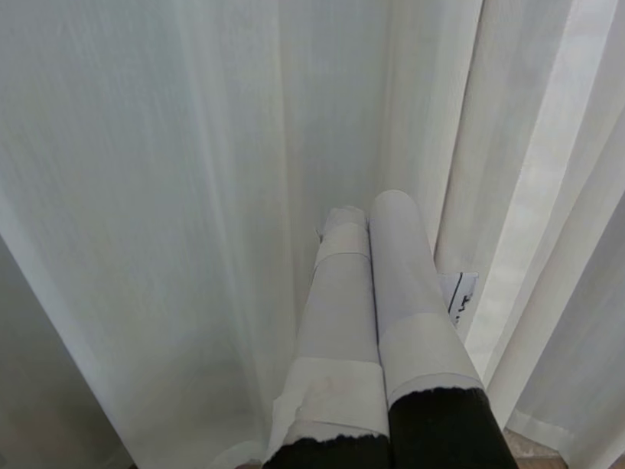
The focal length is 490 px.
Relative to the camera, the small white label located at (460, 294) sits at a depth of 45.6cm.
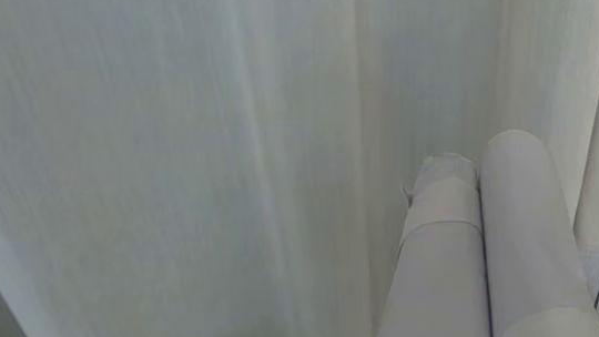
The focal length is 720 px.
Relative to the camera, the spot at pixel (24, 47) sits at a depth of 43.7cm.
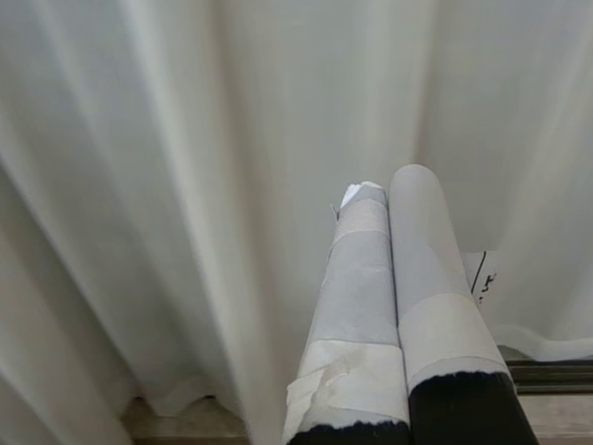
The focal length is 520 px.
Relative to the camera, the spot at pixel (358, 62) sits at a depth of 47.7cm.
